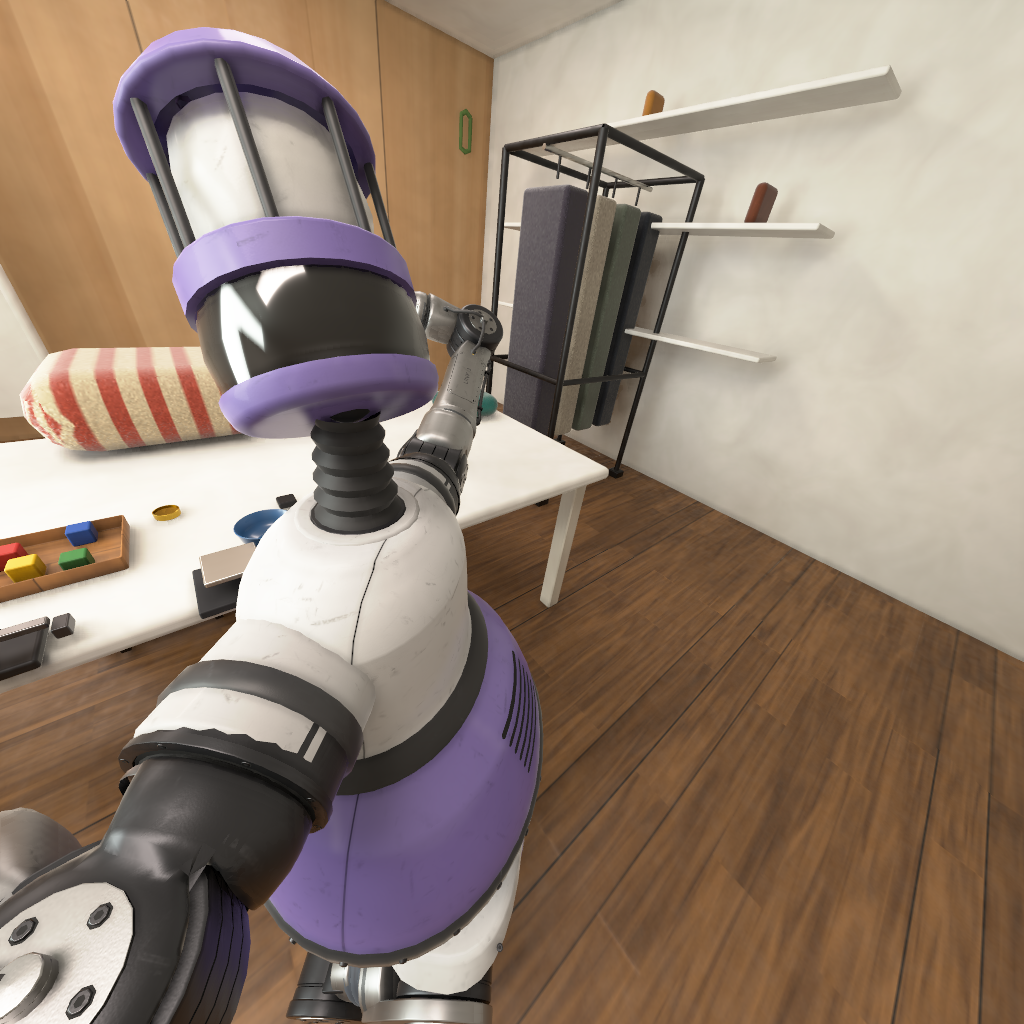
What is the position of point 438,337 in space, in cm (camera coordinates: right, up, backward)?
(-14.3, 34.0, -72.0)

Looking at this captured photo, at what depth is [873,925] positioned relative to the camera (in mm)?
1011

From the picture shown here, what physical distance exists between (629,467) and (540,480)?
2.32 meters

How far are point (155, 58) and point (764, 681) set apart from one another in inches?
85.16

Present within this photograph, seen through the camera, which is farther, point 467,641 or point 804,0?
point 804,0

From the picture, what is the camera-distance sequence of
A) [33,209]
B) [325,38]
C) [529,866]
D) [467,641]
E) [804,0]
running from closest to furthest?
[467,641], [529,866], [804,0], [33,209], [325,38]

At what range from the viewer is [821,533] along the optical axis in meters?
2.40

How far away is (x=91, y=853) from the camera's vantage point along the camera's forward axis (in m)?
0.17

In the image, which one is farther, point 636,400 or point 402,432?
point 636,400

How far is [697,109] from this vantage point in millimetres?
1968

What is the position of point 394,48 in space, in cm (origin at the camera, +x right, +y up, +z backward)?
(-91.8, 362.3, -288.5)

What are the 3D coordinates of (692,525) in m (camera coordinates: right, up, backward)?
(1.299, -0.097, -2.655)

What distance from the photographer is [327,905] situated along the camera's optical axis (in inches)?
12.85

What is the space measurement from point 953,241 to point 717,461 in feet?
4.81

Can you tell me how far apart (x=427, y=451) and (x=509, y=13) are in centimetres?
415.3

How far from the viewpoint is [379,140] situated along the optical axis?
10.141 feet

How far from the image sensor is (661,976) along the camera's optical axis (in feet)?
2.94

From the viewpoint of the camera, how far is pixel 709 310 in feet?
8.35

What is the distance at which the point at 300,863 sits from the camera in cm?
32.2

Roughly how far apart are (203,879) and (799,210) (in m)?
3.18

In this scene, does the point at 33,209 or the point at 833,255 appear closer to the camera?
the point at 833,255

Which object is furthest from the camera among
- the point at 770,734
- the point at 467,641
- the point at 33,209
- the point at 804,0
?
the point at 33,209

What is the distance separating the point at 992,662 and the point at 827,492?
42.82 inches
